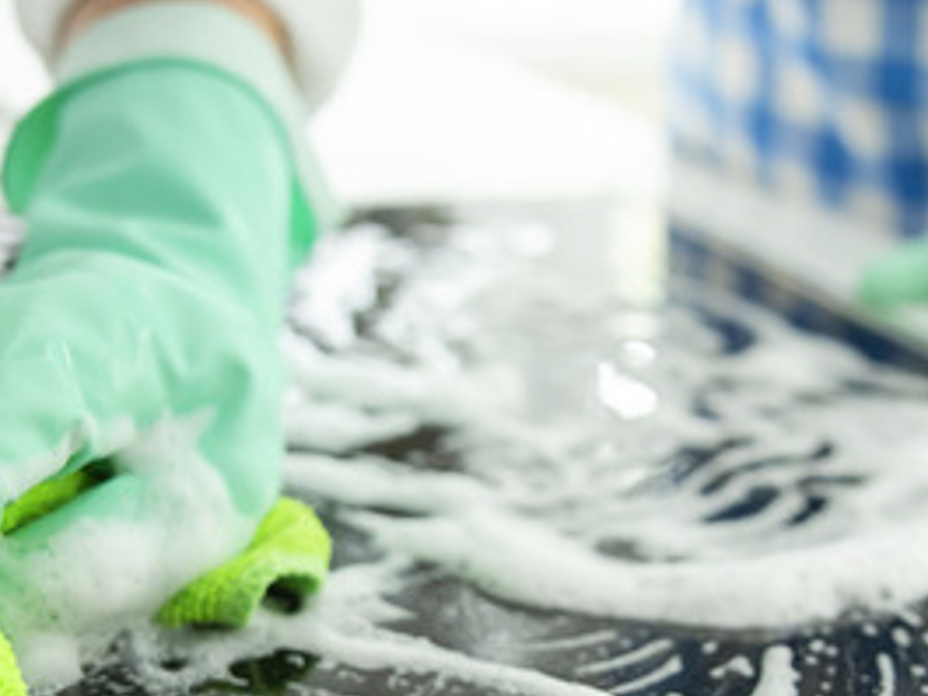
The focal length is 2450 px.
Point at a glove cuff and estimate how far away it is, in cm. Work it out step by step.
Position in the image: (180, 47)
Edges: (57, 71), (306, 113)
Span in pixels = √((306 − 57)² + (113 − 71)²) = 253 px
Real span ≈ 7.5 cm
Depth = focal length × real span / span in pixels = 2450 × 7.5 / 253 = 72.6 cm
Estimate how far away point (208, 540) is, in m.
0.574
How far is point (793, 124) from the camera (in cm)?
99.8
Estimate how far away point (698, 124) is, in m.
1.059
